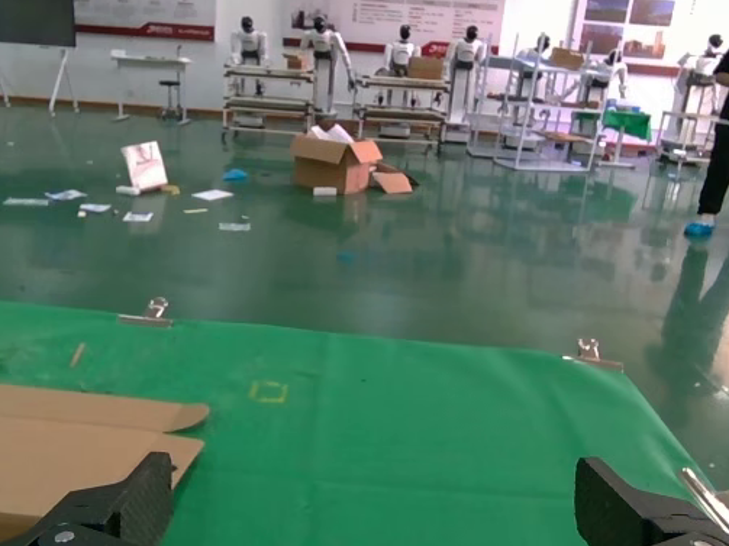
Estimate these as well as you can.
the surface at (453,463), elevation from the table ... 0.0 inches
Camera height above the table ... 14.3 inches
